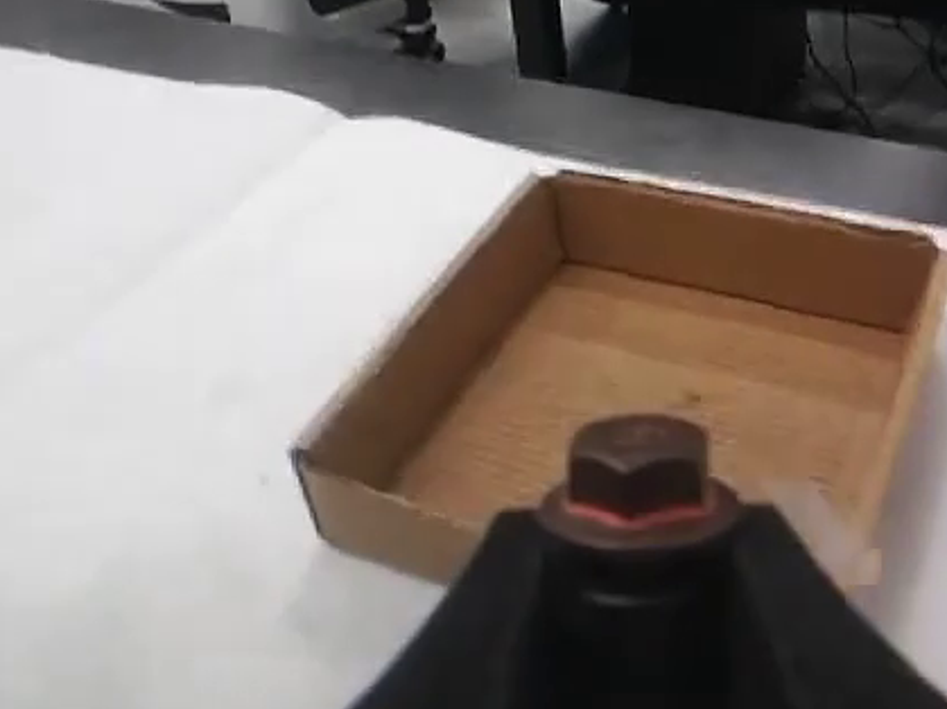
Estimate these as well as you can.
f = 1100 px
> Is the left half of the image free of the part of the cardboard box at x=776, y=326?
yes
> Suppose someone pokes the rusty bolt at x=636, y=466 so it slides right in the picture; does it go toward the centre or away from the centre of the frame?
away from the centre
> Pulling the cardboard box at x=776, y=326 toward the side edge of the photo it's farthest from: right or left?
left
> Is the rusty bolt at x=636, y=466 closer to the image's left edge than to its right edge?
no
